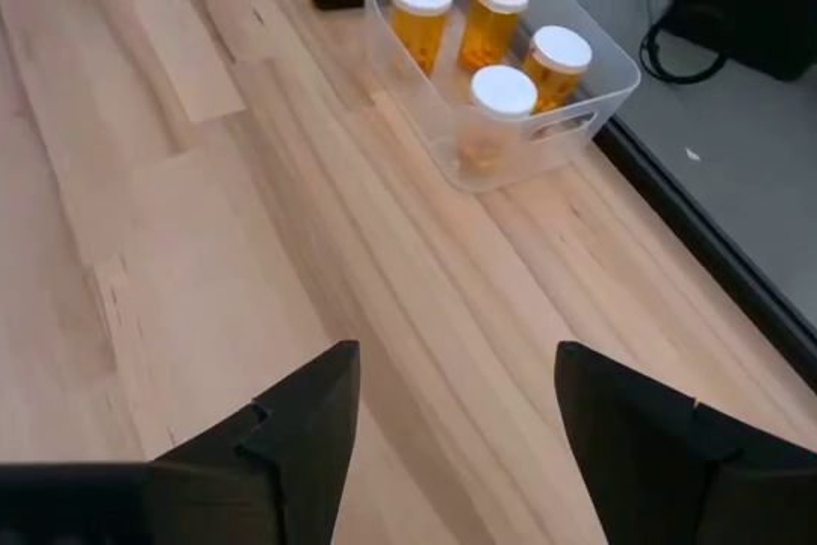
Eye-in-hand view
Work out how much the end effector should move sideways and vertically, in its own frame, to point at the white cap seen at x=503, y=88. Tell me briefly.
It's 1.7 inches right and 2.3 inches up.

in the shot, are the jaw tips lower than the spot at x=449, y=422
Nope.

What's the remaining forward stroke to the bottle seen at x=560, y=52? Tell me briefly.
Roughly 11.6 inches.

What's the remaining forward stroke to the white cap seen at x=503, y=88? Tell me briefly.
Roughly 9.8 inches.

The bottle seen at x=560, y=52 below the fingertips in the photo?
Nope.

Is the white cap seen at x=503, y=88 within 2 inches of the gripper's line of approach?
Nope

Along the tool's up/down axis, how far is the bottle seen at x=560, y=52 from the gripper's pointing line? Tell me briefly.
The bottle seen at x=560, y=52 is 3.3 inches up.

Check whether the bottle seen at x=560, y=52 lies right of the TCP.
Yep

